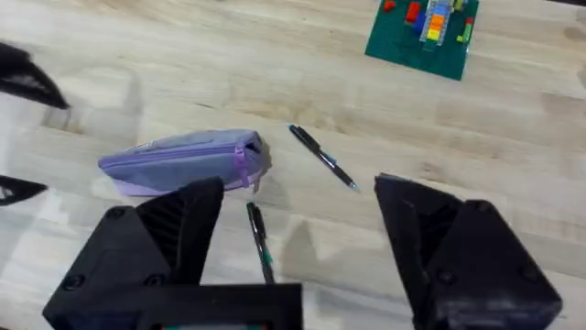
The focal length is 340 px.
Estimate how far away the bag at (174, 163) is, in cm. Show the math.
True size: about 21.0 cm
Edges: (102, 170), (265, 156)
Apparent size = sqrt((265 - 102)^2 + (170 - 156)^2) = 164 px
Depth = focal length * true size / apparent size = 340 * 21.0 / 164 = 43.5 cm
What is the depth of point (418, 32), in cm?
55.8
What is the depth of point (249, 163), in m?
0.443
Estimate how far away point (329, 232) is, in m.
0.483
